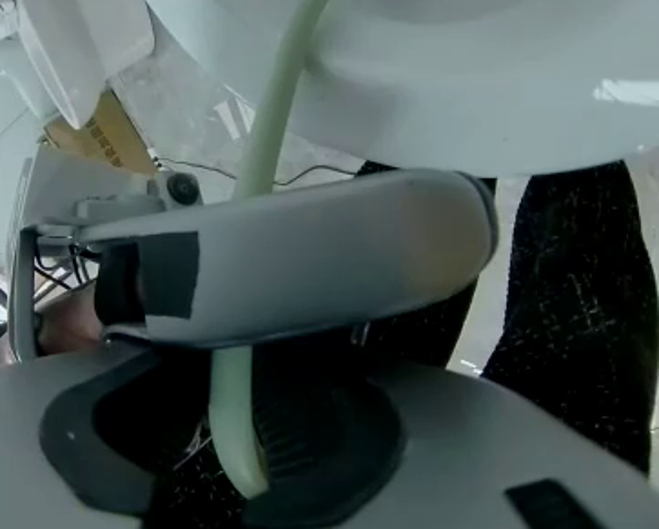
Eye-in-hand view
Which lies at a shorter distance from the camera: the spot at pixel (465, 146) or the spot at pixel (391, 217)?
the spot at pixel (391, 217)
Which lies at a shorter distance from the camera: the spot at pixel (409, 157) or the spot at pixel (206, 128)?
the spot at pixel (409, 157)
Which lies at a shorter distance from the camera: the spot at pixel (8, 180) or the spot at pixel (71, 46)?
the spot at pixel (71, 46)
